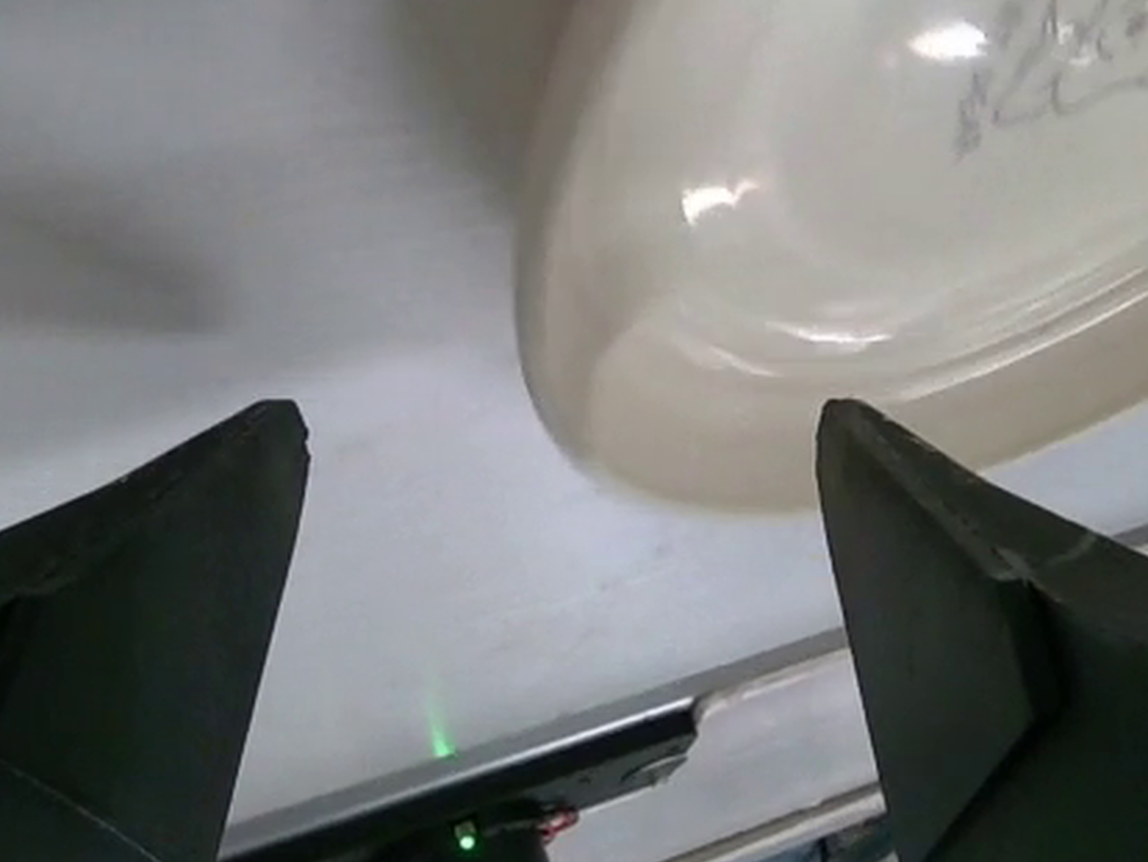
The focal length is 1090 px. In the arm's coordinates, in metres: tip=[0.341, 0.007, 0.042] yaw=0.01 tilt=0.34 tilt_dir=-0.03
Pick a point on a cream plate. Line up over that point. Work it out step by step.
Cream plate: pixel (1005, 123)
Where the gripper would land: (498, 283)
Offset right in the image ≈ 0.083 m
Offset up in the image ≈ 0.009 m
Image right, in the arm's axes = (cos(yaw), sin(yaw)) = (cos(0.01), sin(0.01)) = (1.000, 0.010)
Image up, in the arm's axes = (-sin(yaw), cos(yaw)) = (-0.010, 1.000)
Move = offset right × image right + offset up × image up = 0.083 × (1.000, 0.010) + 0.009 × (-0.010, 1.000) = (0.083, 0.010) m
Goal = tip + move = (0.341, 0.007) + (0.083, 0.010) = (0.424, 0.017) m
Length of the move = √(0.083² + 0.010²) = 0.084 m
Lined up to begin with (within 0.02 m)? 0.084 ≥ 0.02, so no
